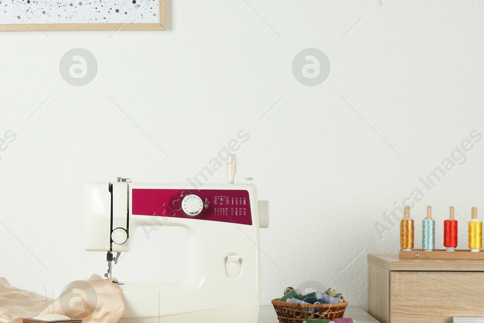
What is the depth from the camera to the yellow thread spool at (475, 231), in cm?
190.8
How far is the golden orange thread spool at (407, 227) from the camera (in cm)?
193.7
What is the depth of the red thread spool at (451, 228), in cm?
194.3
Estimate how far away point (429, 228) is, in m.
1.920
